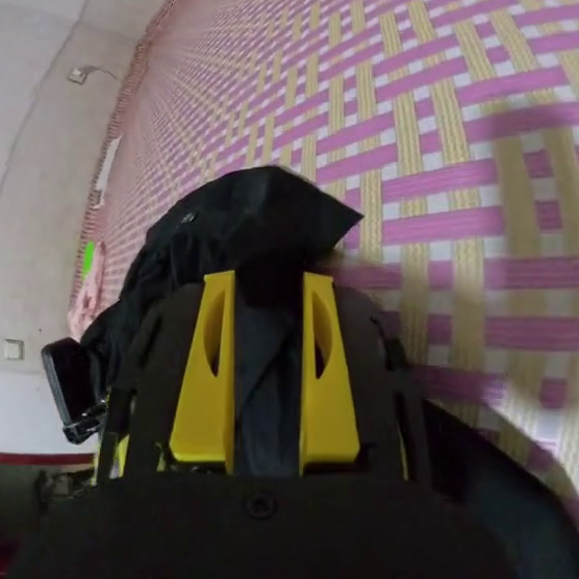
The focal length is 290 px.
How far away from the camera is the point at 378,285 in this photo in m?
0.18

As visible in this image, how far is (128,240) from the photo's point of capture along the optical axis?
0.67 m

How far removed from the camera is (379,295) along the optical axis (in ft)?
0.60

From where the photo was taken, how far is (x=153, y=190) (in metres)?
0.58

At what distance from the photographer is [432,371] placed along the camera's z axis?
0.501 feet

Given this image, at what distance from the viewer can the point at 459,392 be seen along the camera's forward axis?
5.49 inches

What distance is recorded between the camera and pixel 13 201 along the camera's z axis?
1043 mm

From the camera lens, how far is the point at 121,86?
1.31 m
